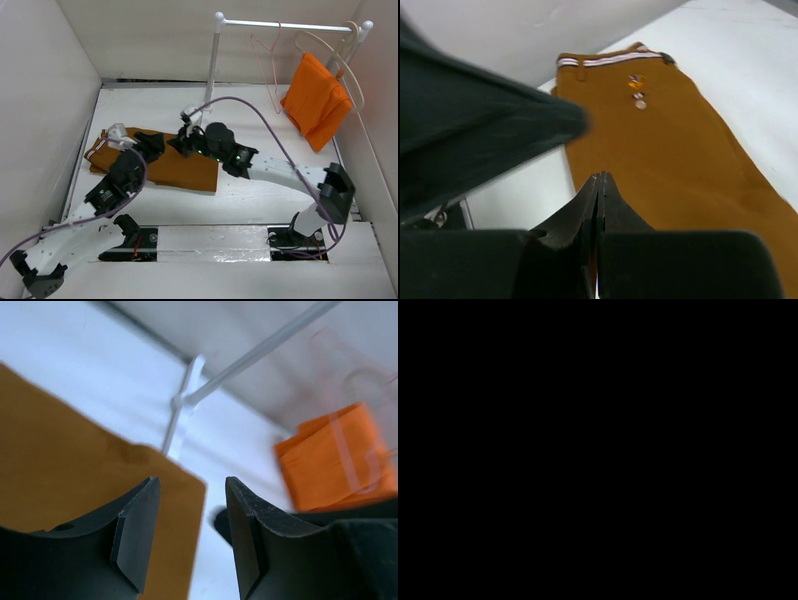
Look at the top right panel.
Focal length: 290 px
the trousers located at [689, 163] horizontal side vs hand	right
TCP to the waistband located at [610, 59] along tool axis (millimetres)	373
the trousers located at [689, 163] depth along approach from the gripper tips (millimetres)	149
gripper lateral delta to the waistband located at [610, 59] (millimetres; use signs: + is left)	-5
